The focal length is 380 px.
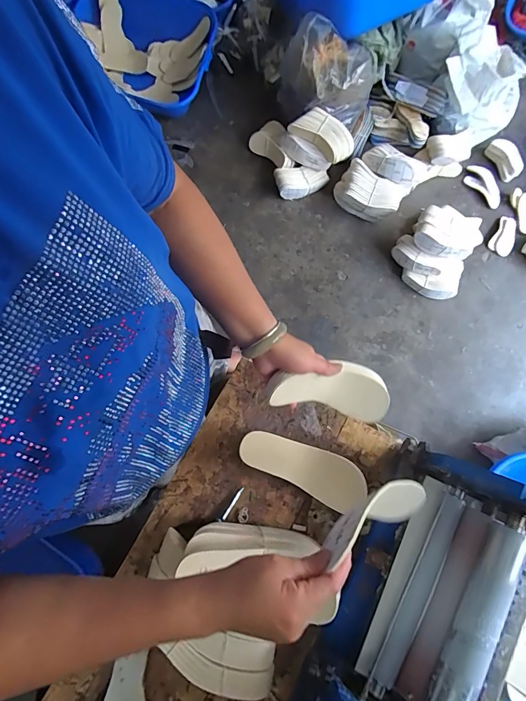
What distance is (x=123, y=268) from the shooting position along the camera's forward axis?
9.32 inches

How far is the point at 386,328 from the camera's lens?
151.3 centimetres

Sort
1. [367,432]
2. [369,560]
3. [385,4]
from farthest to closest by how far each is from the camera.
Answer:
1. [385,4]
2. [367,432]
3. [369,560]

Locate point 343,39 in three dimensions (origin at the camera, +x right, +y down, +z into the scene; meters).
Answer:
(0.298, -1.149, 1.410)

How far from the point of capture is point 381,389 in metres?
0.608

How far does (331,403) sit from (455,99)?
1.606 meters

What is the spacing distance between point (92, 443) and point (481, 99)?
1772 millimetres

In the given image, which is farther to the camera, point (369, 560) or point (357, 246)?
point (357, 246)

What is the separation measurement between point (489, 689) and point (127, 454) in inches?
24.04

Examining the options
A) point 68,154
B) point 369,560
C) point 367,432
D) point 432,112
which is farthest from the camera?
point 432,112

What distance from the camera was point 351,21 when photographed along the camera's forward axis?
1386 millimetres

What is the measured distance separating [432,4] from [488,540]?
6.420 ft

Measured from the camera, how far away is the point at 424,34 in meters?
1.552

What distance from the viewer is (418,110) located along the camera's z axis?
162.9 centimetres

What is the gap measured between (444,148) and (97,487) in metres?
1.843

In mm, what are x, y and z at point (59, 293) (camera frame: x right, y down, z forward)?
(-114, -32, 214)

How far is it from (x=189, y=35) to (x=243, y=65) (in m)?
0.259

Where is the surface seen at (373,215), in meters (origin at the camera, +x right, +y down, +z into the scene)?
(0.453, -0.554, 1.568)

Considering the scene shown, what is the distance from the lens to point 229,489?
0.691 meters

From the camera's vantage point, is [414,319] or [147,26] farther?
[147,26]

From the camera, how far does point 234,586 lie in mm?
332

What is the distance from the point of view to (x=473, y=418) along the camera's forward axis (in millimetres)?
1440

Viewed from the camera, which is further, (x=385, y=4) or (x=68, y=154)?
(x=385, y=4)
